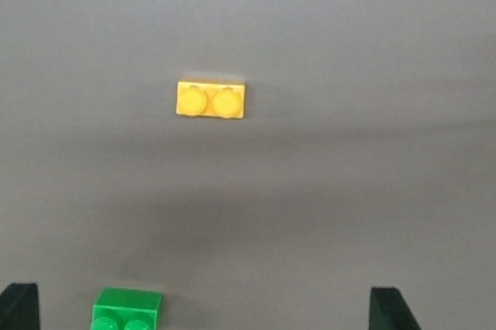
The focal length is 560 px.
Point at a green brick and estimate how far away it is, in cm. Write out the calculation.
Pixel: (124, 311)
Edges: (92, 313), (159, 319)
Size in pixels = √((159 - 92)² + (319 - 313)²) = 67 px
True size ≈ 6.7 cm
Distance from the camera = focal length · true size / size in pixels = 560 · 6.7 / 67 = 56.0 cm
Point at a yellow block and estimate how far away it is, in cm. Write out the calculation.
Pixel: (219, 101)
Edges: (178, 98), (244, 101)
Size in pixels = √((244 - 178)² + (101 - 98)²) = 66 px
True size ≈ 6.1 cm
Distance from the camera = focal length · true size / size in pixels = 560 · 6.1 / 66 = 51.8 cm
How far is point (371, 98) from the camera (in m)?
0.560
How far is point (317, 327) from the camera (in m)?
0.592
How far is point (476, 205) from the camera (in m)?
0.576
